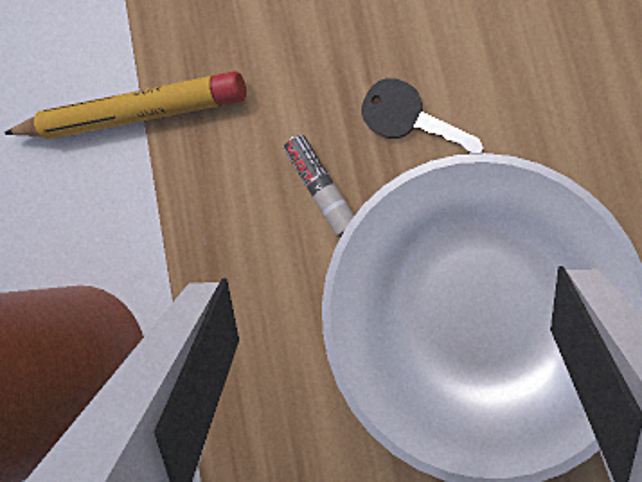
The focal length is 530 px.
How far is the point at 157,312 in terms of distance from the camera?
0.797 feet

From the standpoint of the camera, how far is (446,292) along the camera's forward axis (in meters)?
0.207

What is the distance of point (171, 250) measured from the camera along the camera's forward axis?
0.792 feet

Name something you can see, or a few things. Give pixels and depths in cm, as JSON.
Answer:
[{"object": "battery", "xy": [319, 184], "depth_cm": 21.4}, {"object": "marker", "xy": [135, 107], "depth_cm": 23.3}, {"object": "bowl", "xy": [470, 317], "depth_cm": 20.4}, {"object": "key", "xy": [407, 116], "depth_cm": 21.2}]

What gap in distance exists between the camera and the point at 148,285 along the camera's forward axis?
0.244 meters

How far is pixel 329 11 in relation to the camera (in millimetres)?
225

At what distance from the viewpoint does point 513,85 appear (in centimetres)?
20.4

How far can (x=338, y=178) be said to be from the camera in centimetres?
22.3

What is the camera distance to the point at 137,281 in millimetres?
246
